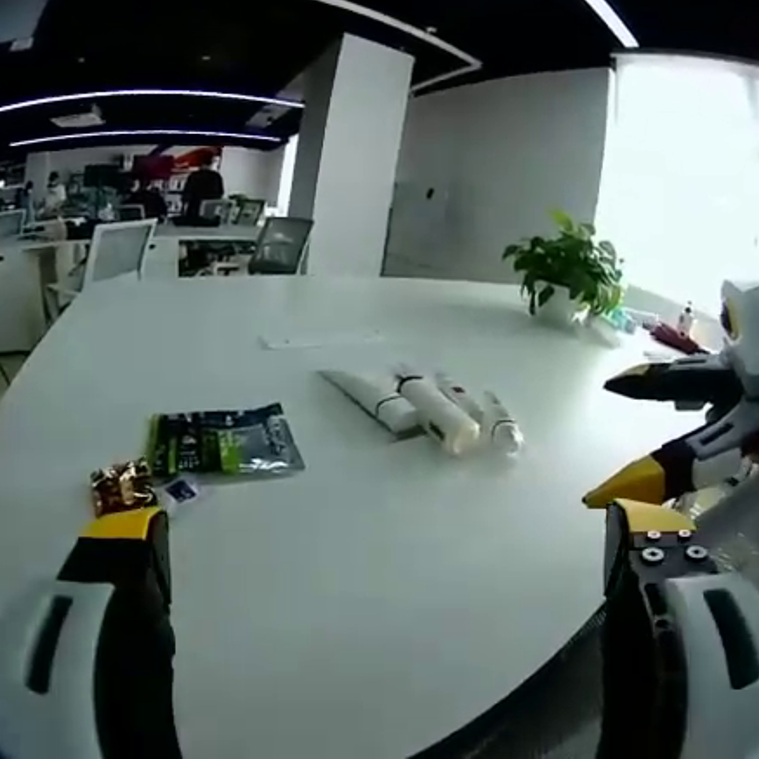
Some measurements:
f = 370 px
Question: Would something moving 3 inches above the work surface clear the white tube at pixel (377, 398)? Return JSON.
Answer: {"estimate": true}

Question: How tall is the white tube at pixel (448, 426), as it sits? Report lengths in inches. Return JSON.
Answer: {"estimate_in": 1.5}

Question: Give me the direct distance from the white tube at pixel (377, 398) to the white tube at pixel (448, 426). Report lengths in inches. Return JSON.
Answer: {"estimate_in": 3.8}

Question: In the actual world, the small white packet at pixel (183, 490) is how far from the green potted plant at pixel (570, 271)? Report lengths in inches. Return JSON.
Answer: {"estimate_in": 42.3}

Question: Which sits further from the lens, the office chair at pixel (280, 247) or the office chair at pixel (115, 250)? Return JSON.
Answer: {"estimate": "office chair at pixel (280, 247)"}

